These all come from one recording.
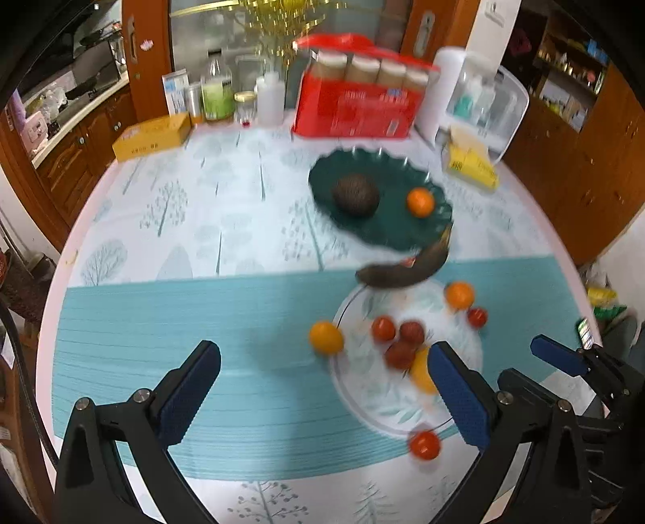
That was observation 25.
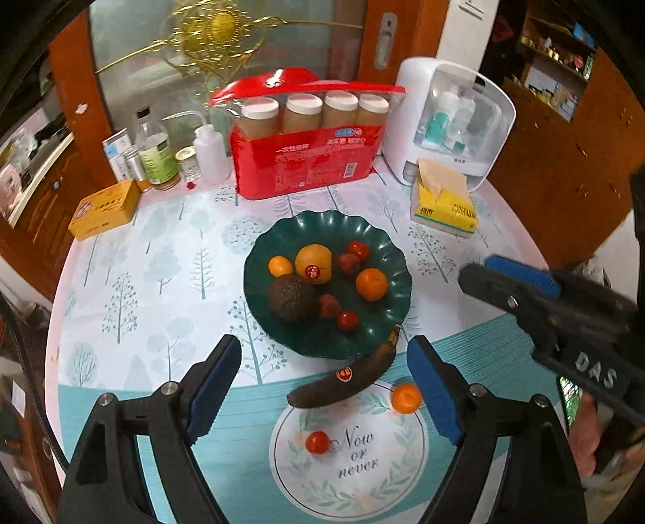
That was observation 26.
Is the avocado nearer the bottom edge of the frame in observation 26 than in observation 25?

yes

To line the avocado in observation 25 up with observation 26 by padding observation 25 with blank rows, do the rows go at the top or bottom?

top

